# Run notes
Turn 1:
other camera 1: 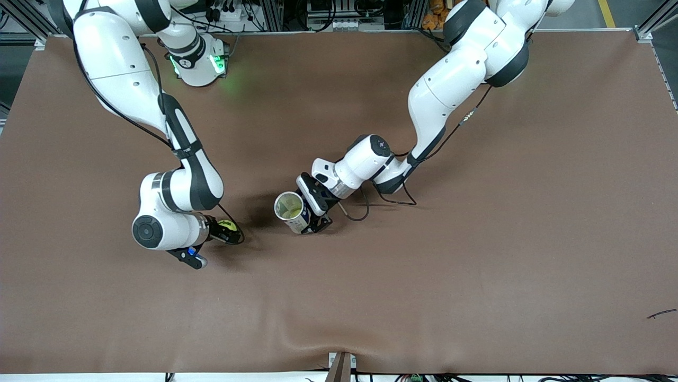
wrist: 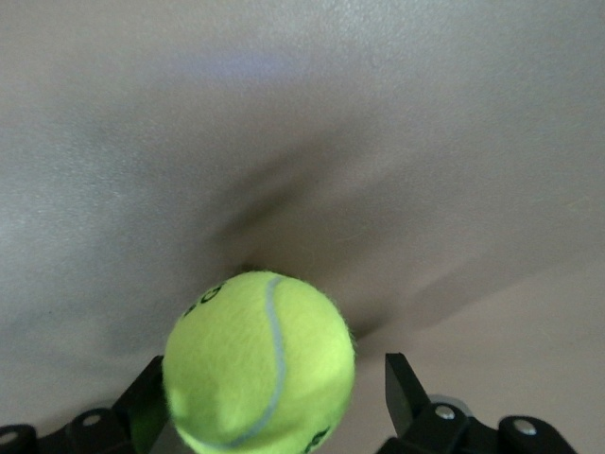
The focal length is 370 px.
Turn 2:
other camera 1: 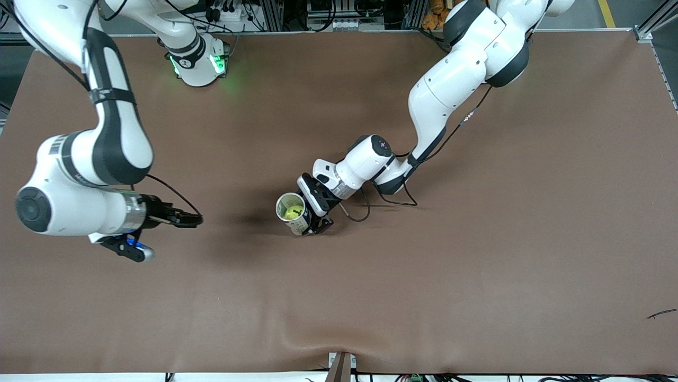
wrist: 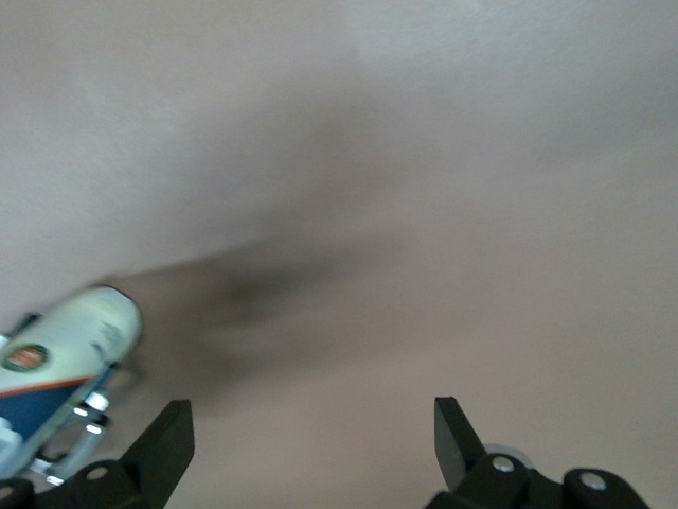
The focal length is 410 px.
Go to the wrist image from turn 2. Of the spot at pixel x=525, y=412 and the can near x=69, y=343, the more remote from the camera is the spot at pixel x=525, y=412.
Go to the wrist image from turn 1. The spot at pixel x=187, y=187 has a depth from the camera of 143 millimeters.
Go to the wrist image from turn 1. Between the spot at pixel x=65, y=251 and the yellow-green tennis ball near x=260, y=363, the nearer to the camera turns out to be the yellow-green tennis ball near x=260, y=363.
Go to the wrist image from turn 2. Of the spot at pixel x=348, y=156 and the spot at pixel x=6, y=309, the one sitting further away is the spot at pixel x=6, y=309.
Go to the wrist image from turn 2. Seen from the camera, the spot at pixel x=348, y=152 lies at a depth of 328 millimeters.
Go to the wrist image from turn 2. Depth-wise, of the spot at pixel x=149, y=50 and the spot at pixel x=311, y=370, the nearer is the spot at pixel x=149, y=50.
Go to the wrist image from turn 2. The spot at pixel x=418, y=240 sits 353 millimeters from the camera.
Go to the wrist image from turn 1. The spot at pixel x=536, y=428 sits 94 millimeters from the camera.
